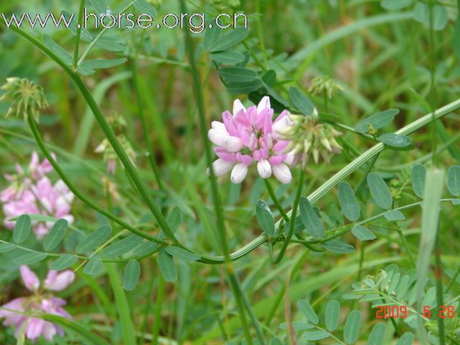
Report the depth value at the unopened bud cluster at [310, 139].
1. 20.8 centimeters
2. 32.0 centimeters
2

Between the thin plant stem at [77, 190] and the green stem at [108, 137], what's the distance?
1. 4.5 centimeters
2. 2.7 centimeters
2

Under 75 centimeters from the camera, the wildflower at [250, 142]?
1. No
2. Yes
2

